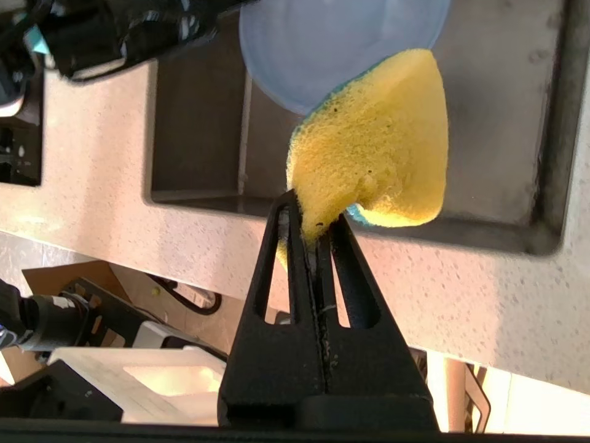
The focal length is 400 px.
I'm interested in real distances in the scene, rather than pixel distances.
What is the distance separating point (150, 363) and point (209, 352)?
0.144m

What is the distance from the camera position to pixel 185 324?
170.5 cm

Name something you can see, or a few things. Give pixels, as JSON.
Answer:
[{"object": "sponge", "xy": [373, 154]}]

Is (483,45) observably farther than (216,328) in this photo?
No

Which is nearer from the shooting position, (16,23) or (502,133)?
(16,23)

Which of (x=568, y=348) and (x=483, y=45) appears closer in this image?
(x=568, y=348)

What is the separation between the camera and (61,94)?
668 millimetres

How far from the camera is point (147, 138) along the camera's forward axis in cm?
57.4

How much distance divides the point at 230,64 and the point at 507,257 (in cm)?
55.3

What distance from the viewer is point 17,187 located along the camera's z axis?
0.745 metres

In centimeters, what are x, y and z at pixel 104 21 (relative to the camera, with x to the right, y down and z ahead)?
(-16.1, -16.8, 32.1)

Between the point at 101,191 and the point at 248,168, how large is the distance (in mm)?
258

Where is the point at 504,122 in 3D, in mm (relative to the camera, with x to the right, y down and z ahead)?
(268, -127, 526)

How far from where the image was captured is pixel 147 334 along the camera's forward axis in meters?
0.574

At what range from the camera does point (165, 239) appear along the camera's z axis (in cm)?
54.5

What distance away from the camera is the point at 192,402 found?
0.351 m

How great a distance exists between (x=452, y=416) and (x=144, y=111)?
96.4 cm

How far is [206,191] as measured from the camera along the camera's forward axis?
0.683 meters
